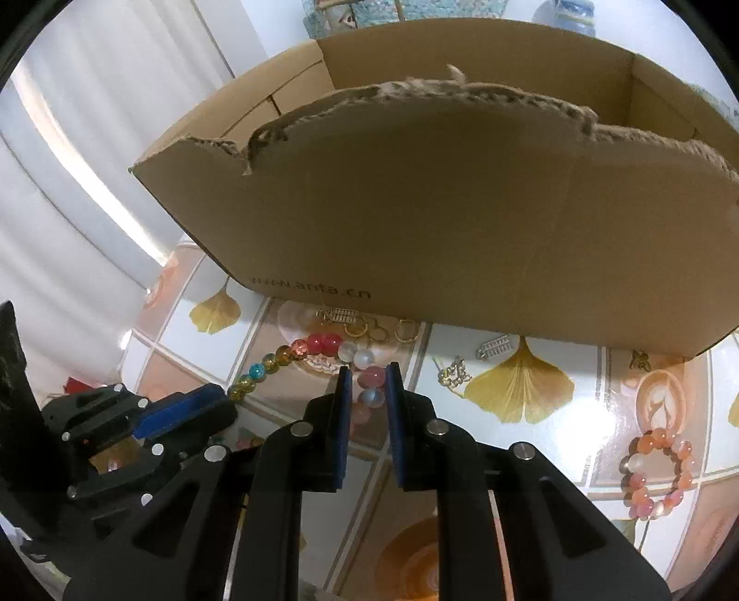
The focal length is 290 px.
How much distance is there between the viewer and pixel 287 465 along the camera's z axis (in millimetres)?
65

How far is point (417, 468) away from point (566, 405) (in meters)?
0.09

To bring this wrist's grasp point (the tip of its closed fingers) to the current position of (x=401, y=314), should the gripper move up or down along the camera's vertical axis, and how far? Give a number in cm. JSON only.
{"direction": "up", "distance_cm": 3.2}

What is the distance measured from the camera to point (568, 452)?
0.300ft

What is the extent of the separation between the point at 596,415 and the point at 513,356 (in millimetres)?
55

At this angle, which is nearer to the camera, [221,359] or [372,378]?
[372,378]

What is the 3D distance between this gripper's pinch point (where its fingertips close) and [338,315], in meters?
0.04

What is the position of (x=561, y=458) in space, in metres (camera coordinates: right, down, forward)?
(0.088, 0.069, 0.091)

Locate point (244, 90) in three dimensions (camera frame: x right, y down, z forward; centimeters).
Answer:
(-8.3, -14.5, 13.8)

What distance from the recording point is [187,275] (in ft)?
0.71

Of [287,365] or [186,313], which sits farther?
[186,313]

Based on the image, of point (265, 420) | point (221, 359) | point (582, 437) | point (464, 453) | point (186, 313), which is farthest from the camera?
point (186, 313)

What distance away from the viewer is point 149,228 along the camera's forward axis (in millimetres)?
921

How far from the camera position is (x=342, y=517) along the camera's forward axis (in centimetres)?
10.4

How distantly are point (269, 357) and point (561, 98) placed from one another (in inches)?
12.96

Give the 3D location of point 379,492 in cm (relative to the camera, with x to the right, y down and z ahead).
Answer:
(0.6, 8.4, 10.7)

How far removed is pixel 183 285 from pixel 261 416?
15.0 cm

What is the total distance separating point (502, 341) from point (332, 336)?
0.09 m

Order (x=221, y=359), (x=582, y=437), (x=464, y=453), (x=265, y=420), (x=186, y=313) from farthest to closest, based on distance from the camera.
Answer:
(x=186, y=313)
(x=221, y=359)
(x=265, y=420)
(x=582, y=437)
(x=464, y=453)

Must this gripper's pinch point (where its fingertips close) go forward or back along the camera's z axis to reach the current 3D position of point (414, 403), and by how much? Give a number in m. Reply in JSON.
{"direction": "back", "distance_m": 0.034}

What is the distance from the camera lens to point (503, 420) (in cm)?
10.9

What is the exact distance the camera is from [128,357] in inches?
7.44

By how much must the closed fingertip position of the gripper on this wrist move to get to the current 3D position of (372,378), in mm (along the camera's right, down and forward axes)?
(2, -1, 7)

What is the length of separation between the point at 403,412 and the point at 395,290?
0.05m

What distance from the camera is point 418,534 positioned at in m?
0.09

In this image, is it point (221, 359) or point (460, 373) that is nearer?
point (460, 373)

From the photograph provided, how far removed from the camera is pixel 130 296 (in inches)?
35.82
